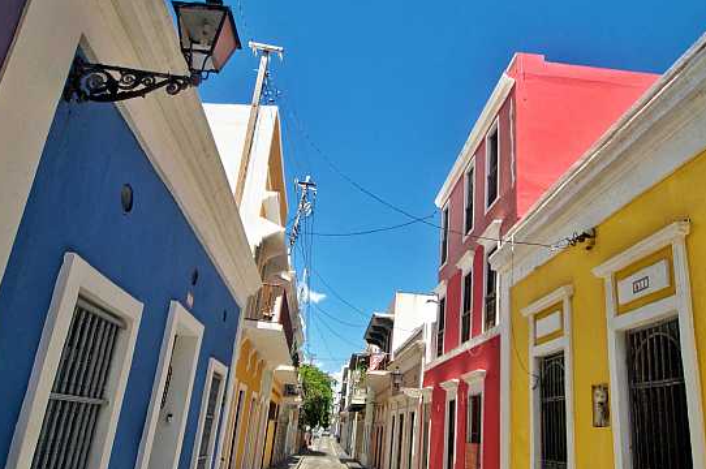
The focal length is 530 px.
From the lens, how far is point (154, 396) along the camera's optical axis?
17.6 ft

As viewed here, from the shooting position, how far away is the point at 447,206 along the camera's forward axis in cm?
1545

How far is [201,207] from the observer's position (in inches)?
246

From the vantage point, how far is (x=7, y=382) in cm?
286

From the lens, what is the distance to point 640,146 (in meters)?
5.59

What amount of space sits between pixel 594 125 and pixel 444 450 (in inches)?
316

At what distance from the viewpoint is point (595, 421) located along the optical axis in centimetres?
584

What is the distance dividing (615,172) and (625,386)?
2.42m

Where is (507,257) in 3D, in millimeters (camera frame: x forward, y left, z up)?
(9340, -2767, -412)

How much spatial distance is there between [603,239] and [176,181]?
15.9 ft

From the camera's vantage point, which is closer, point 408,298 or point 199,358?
point 199,358

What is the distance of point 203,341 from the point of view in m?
7.50

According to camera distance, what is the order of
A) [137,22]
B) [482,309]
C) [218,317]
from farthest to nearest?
1. [482,309]
2. [218,317]
3. [137,22]

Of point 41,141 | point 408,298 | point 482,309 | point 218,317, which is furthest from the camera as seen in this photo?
point 408,298

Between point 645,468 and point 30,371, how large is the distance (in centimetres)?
536

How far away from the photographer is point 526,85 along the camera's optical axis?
10244 mm

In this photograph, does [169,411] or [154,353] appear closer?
[154,353]

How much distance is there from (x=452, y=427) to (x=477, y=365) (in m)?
2.46

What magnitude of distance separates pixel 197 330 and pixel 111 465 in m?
2.41

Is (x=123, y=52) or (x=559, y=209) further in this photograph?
(x=559, y=209)

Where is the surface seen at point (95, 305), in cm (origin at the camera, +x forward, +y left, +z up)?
(402, 190, -53)

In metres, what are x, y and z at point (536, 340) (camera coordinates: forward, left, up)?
(7.83, -2.77, -1.61)

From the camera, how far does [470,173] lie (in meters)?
13.4
